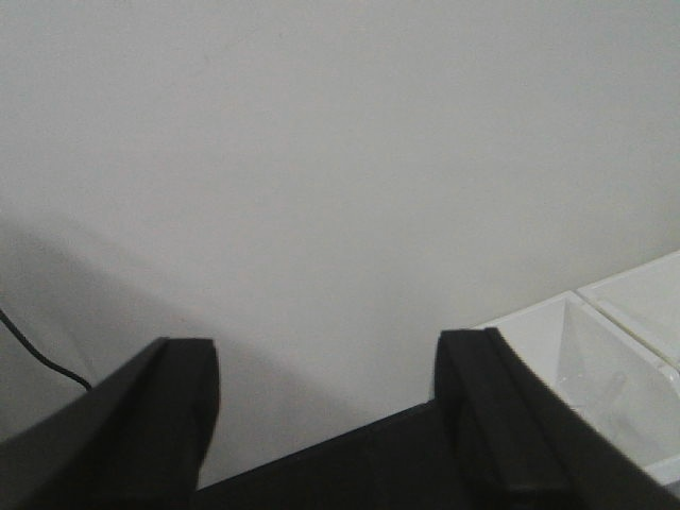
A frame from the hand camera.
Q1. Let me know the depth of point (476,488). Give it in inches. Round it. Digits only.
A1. 3

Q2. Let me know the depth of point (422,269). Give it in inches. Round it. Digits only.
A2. 27

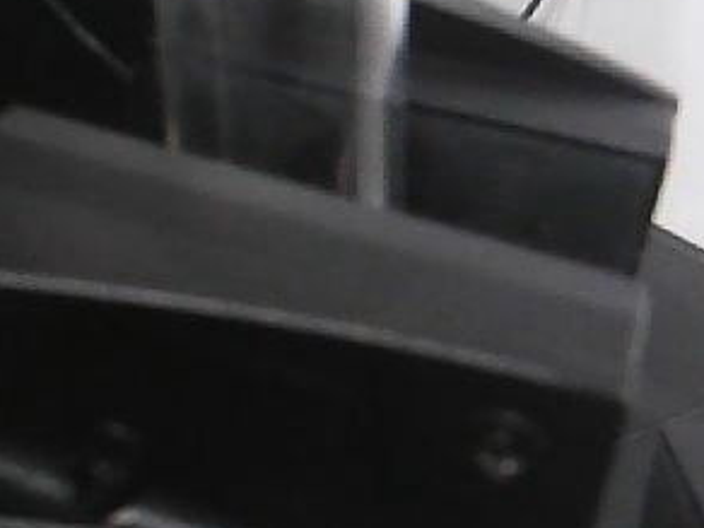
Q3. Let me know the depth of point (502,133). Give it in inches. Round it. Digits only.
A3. 5

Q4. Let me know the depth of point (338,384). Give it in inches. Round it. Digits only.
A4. 3

